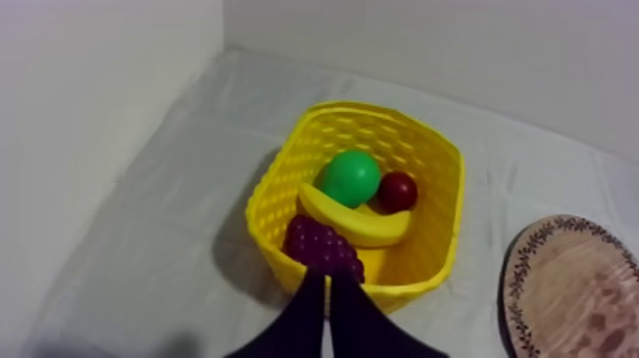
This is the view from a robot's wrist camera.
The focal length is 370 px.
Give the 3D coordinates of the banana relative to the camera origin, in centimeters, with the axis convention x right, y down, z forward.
5.5, 5.3, 40.3
